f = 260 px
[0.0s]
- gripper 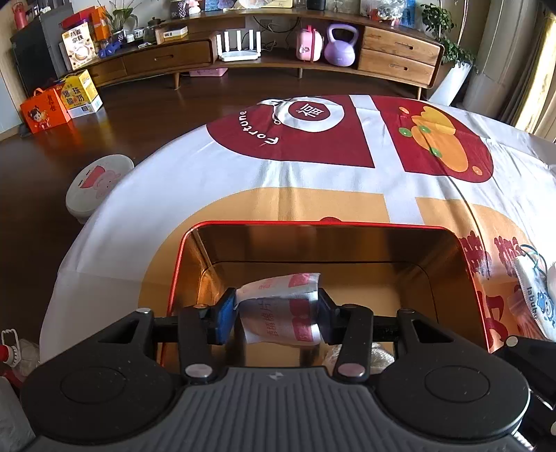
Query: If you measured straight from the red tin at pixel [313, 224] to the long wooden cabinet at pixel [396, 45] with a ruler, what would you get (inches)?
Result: About 60.6in apart.
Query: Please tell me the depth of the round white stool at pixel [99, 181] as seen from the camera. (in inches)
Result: Estimated at 27.2in.
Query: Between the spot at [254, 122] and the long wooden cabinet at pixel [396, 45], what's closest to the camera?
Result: The spot at [254, 122] is nearer.
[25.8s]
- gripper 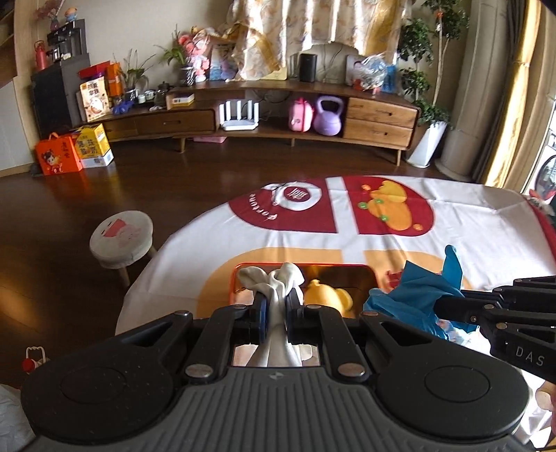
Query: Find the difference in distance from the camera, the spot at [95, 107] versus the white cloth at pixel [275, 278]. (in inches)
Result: Looks like 50.7in.
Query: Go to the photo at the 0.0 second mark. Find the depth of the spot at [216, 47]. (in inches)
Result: Roughly 47.5in.
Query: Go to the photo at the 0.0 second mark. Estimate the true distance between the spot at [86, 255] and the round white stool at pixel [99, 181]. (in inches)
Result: I get 25.4in.
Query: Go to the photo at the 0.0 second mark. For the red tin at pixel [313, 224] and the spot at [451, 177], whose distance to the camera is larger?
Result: Looks like the spot at [451, 177].
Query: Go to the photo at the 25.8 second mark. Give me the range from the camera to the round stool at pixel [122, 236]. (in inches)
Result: Around 33.5in.
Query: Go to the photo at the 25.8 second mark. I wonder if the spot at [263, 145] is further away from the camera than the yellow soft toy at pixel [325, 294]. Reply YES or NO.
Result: YES.
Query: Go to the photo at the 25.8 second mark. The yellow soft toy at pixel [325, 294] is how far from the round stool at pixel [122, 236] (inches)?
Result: ~33.0in
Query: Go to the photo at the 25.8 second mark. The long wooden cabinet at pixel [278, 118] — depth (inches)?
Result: The long wooden cabinet at pixel [278, 118] sits about 69.7in away.
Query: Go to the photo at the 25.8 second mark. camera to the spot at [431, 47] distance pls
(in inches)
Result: The camera is 45.9in from the spot at [431, 47].
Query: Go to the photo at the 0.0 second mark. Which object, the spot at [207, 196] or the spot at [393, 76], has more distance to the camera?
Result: The spot at [393, 76] is further.
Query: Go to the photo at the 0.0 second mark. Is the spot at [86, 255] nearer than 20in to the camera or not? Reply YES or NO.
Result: YES.
